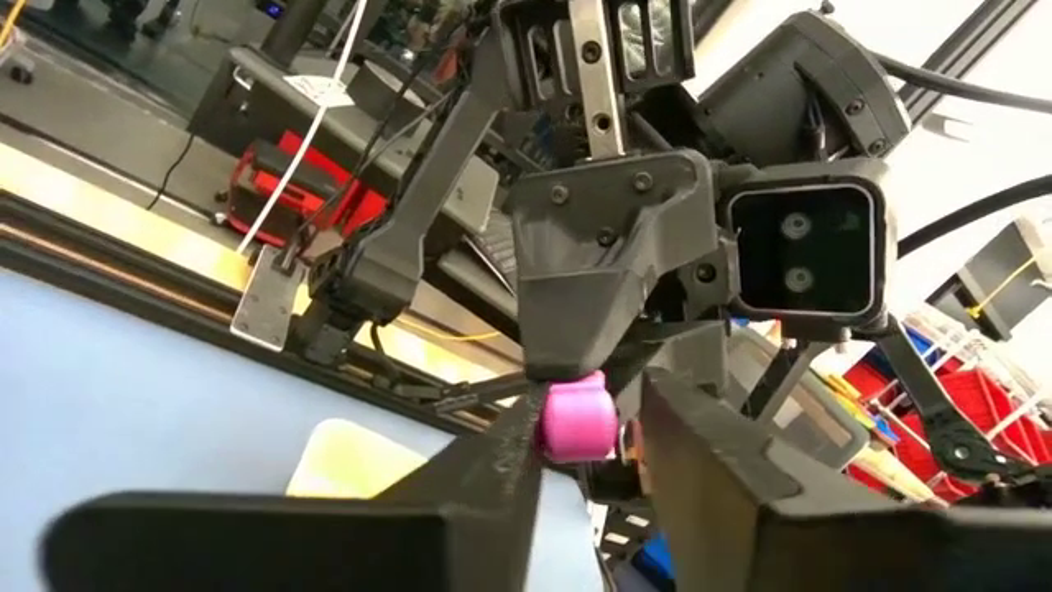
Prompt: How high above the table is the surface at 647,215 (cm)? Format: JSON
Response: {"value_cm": 34.6}

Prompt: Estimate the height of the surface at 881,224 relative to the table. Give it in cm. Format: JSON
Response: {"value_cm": 38.9}

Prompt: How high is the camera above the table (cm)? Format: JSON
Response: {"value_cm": 35.3}

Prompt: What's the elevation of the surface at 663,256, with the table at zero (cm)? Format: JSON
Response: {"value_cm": 34.0}

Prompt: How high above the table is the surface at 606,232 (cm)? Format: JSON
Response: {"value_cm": 33.4}

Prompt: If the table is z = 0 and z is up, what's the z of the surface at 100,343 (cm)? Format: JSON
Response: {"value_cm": 0.0}

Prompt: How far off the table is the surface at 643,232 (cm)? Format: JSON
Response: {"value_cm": 34.2}

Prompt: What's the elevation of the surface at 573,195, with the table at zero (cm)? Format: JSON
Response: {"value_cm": 33.6}

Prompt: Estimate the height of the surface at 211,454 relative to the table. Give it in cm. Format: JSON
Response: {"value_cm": 0.0}

